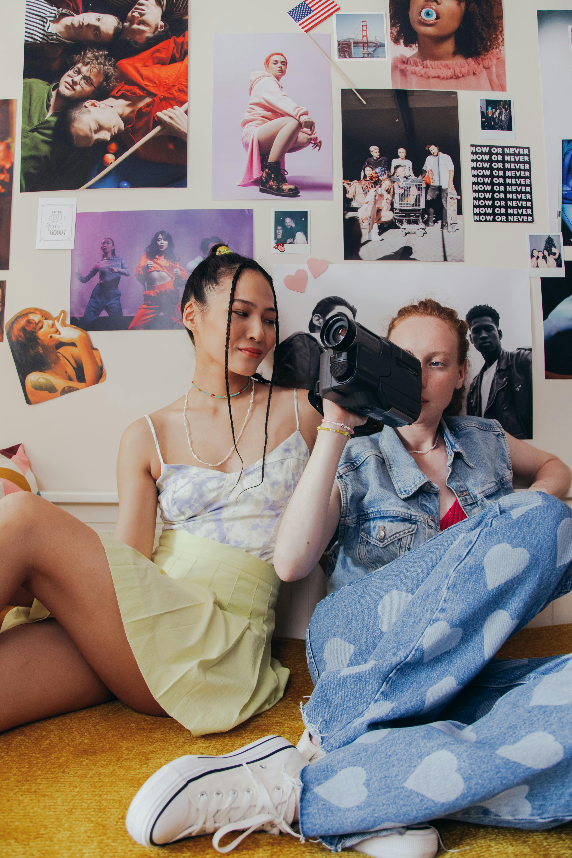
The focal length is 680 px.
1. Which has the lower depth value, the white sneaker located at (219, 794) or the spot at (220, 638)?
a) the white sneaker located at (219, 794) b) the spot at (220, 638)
a)
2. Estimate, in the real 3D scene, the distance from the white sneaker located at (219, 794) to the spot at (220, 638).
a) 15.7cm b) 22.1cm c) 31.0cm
c)
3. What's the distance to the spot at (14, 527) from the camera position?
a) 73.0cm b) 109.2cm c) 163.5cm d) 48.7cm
b)
